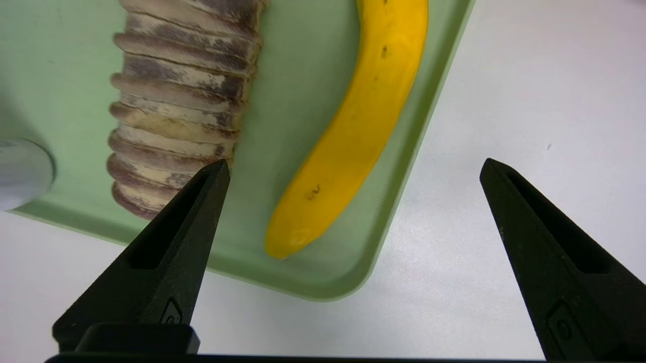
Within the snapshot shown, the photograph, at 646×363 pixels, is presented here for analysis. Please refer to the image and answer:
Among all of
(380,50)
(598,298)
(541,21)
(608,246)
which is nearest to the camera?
(598,298)

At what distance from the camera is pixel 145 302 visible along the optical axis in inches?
2.53

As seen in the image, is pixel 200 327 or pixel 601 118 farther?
pixel 200 327

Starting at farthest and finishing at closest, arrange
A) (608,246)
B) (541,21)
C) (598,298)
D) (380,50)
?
(608,246)
(541,21)
(380,50)
(598,298)

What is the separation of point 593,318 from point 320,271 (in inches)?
6.49

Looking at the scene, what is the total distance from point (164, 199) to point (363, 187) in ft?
0.37

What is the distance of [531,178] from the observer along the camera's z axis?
0.20 m

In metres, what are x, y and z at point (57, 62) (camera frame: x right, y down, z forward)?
(-0.157, -0.072, 0.191)

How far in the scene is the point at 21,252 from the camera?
0.22 meters

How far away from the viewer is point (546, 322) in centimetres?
8.1

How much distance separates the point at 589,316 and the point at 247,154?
17.5 centimetres

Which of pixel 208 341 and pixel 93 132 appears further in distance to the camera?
pixel 208 341

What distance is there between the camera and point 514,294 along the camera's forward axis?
0.22m

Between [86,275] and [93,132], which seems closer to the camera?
[93,132]

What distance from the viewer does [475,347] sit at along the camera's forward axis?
0.755ft

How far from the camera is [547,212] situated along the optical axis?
0.09 m

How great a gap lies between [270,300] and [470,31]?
210 mm

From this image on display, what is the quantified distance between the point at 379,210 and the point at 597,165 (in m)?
0.14

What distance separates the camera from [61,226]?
208 millimetres

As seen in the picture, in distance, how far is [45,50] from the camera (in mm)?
189

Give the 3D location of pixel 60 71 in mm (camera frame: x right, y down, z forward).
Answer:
(-157, -67, 192)

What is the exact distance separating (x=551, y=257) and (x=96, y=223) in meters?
0.24

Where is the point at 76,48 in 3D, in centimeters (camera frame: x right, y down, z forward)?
(-14.5, -7.9, 18.9)
